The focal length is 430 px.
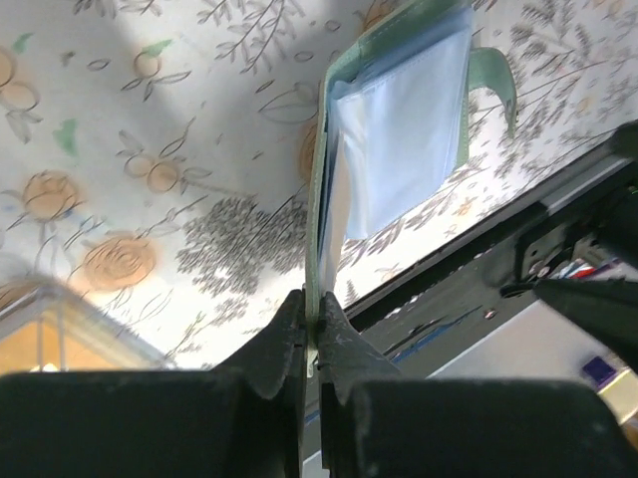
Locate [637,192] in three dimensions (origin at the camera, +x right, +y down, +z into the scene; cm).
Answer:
(24.4, -3.5, 32.5)

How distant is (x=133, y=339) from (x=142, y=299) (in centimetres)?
2.4

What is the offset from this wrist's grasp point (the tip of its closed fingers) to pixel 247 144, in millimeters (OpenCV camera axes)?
(-26, -58, 25)

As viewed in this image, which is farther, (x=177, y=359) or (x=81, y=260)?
(x=177, y=359)

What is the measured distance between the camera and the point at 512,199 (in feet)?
0.954

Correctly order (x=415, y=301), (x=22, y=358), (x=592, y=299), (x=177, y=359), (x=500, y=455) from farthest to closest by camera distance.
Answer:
1. (x=415, y=301)
2. (x=177, y=359)
3. (x=22, y=358)
4. (x=592, y=299)
5. (x=500, y=455)

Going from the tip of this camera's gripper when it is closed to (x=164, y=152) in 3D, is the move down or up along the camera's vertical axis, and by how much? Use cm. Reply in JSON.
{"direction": "up", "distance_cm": 5.3}

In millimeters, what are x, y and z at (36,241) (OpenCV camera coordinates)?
(-104, 1, 156)

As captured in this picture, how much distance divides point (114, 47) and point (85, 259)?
0.082 m

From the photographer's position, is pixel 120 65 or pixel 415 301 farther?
pixel 415 301

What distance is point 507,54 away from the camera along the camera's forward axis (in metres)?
0.211

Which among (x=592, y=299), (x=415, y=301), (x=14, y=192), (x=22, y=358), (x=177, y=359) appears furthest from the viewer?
(x=415, y=301)

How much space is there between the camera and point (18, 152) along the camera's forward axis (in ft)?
0.451

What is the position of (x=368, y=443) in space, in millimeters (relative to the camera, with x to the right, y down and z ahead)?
(4, 15, 31)

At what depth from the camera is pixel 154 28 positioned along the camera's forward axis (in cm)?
13.5

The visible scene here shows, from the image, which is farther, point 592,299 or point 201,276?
point 201,276

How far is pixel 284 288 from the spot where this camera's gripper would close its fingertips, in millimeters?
87

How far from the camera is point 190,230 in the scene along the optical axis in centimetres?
18.5

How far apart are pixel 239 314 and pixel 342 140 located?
120 millimetres

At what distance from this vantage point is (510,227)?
0.308 metres

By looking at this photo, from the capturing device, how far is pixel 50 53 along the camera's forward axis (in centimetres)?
12.7

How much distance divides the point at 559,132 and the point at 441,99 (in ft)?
0.458

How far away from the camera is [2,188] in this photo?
141 mm

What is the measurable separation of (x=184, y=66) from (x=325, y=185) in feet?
0.218

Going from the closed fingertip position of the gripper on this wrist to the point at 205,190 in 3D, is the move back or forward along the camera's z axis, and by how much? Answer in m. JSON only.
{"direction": "forward", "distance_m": 0.028}

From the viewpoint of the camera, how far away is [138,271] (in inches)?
7.25

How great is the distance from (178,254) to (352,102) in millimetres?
100
